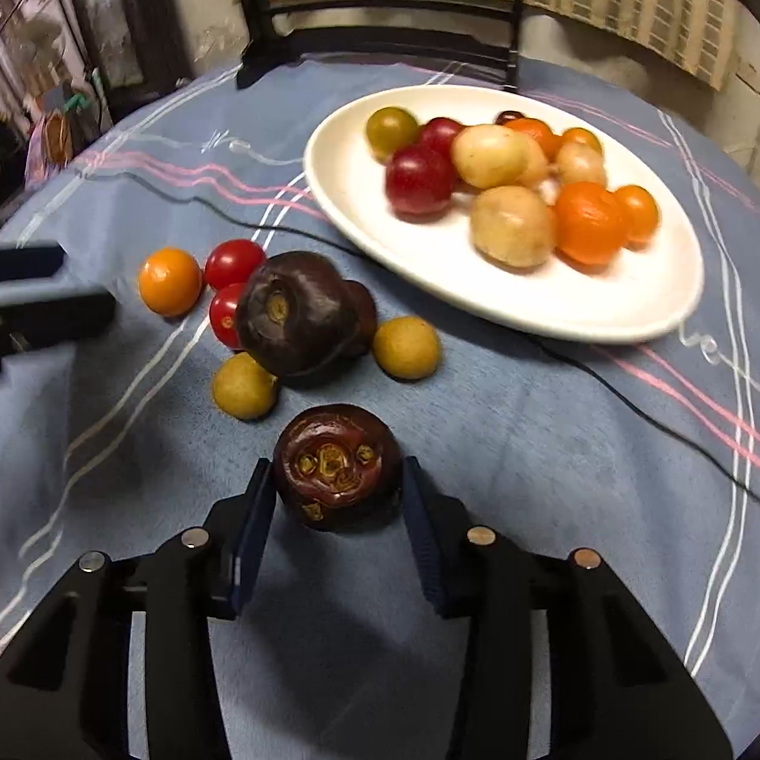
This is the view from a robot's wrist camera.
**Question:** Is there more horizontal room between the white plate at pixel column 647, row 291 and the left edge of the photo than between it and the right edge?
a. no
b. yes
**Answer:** b

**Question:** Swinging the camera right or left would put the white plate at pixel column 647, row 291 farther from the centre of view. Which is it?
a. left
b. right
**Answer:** a

